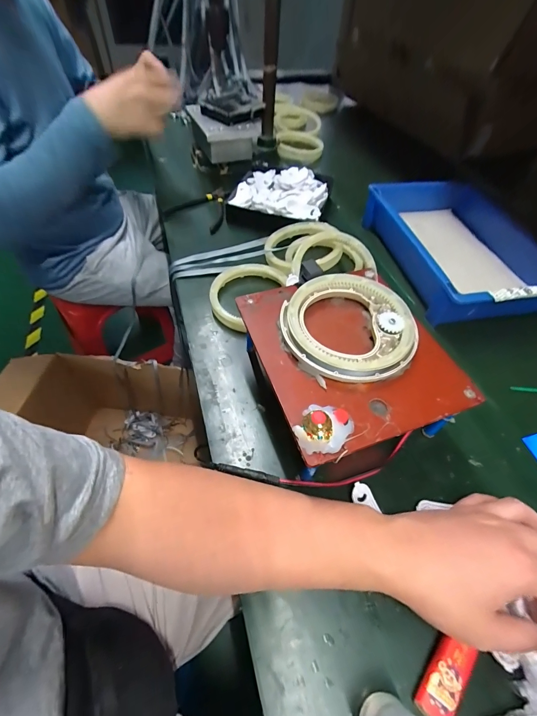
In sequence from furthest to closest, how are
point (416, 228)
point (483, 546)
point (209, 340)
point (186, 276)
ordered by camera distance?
point (416, 228) > point (186, 276) > point (209, 340) > point (483, 546)

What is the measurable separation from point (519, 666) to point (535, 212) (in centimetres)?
112.9

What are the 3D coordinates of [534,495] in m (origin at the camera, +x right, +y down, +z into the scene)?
(0.273, 0.141, 0.326)

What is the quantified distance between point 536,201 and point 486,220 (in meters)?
0.526

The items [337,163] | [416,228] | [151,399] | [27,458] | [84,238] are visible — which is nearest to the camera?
[27,458]

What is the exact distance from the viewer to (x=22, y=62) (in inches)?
19.45

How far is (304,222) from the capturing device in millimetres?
543

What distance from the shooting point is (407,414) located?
0.279 meters

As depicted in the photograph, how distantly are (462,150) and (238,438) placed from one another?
922 mm

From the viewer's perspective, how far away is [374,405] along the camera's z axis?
28.5cm

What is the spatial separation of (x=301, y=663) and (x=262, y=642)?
0.032 metres

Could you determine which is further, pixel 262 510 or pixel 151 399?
pixel 151 399

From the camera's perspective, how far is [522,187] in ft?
2.958

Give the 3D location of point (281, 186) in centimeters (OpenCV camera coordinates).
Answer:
(2.6, -33.3, 61.9)

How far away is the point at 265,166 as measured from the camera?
0.707 meters

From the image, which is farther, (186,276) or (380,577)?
(186,276)

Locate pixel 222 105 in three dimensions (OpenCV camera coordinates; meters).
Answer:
(-0.094, -0.517, 0.651)

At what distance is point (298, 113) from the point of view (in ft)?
2.933

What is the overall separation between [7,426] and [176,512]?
0.132m

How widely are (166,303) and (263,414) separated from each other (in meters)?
0.605

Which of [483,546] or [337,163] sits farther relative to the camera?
[337,163]

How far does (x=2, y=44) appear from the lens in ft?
1.499

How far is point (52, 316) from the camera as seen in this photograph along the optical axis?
1.415m
